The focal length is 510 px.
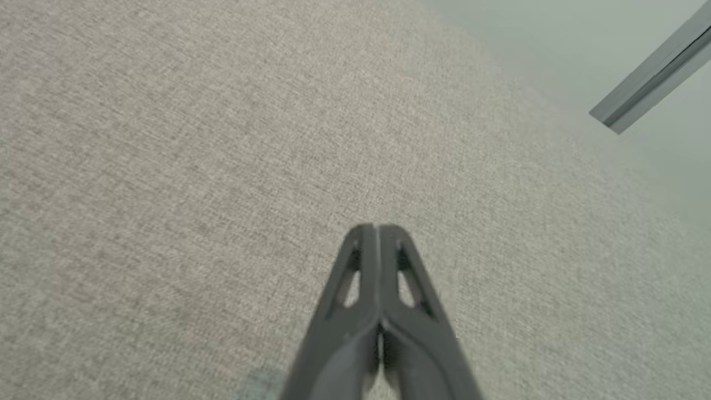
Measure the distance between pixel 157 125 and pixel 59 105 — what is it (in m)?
0.029

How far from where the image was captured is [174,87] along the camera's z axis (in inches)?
7.52

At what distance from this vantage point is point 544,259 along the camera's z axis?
22.9 cm

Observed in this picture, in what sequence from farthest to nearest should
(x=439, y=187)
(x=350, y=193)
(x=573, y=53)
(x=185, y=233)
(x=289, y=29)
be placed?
(x=573, y=53)
(x=289, y=29)
(x=439, y=187)
(x=350, y=193)
(x=185, y=233)

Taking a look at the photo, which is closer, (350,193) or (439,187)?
(350,193)

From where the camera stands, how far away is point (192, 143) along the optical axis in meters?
0.178

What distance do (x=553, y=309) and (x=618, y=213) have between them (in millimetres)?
118

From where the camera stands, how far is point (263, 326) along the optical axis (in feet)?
0.490

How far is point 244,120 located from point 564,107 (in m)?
0.275

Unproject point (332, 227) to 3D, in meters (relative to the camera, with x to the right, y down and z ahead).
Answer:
(-0.008, 0.010, 0.183)

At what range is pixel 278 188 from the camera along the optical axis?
7.21 inches

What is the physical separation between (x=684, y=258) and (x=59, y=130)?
33.2 centimetres

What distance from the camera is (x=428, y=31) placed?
34.0 centimetres

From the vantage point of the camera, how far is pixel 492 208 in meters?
0.234

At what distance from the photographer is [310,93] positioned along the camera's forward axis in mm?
225

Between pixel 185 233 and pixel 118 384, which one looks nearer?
pixel 118 384

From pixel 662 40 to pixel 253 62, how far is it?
614 millimetres

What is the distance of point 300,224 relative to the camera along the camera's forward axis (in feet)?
0.582

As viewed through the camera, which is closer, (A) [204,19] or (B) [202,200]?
(B) [202,200]

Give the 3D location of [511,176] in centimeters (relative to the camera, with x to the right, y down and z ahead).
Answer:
(8.2, -1.2, 26.0)

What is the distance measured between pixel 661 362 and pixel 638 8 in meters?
0.540

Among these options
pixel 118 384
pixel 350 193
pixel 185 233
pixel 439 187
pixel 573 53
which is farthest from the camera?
pixel 573 53

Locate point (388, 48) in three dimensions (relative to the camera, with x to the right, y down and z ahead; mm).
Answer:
(19, -87, 290)
